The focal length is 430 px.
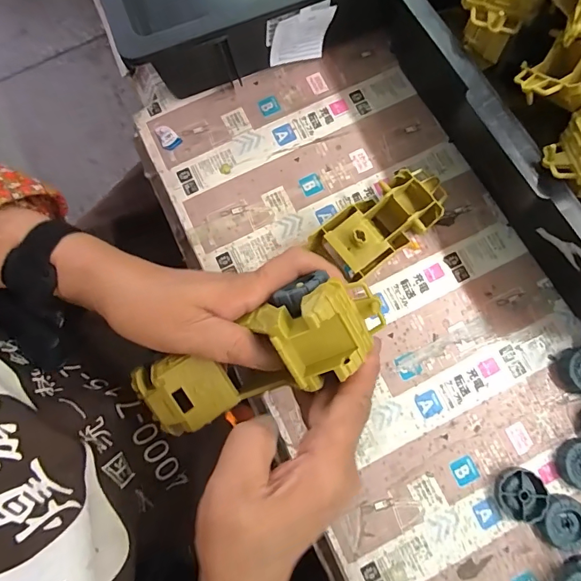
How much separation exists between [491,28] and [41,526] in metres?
0.418

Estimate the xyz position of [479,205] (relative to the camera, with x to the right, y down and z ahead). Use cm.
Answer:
(18.2, -8.2, 39.7)

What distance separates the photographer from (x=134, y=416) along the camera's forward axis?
0.346 m

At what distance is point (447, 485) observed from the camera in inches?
14.13

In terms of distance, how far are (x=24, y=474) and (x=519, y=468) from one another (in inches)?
13.81

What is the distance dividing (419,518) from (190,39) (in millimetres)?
432

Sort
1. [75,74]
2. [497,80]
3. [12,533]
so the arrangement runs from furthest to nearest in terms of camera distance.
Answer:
[75,74], [497,80], [12,533]

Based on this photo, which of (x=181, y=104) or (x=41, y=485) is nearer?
(x=41, y=485)

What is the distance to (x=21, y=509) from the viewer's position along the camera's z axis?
240mm

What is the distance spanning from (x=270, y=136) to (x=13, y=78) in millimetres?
1355

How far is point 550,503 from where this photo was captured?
0.341m

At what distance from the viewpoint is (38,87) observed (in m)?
1.338

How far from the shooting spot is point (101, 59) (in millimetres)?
1327

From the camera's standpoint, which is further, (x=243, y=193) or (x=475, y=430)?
(x=243, y=193)

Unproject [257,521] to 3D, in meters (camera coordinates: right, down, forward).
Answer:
(-0.015, 0.109, 0.210)

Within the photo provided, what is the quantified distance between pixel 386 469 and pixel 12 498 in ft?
0.858

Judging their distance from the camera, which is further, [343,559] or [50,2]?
[50,2]

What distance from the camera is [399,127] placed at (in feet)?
1.353

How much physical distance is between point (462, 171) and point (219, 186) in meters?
0.238

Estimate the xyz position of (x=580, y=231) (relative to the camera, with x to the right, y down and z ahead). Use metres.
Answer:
(0.206, -0.042, 0.290)

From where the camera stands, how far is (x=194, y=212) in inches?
16.22

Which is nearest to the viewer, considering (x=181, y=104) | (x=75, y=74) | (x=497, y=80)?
(x=497, y=80)

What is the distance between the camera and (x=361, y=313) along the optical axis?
0.267 m
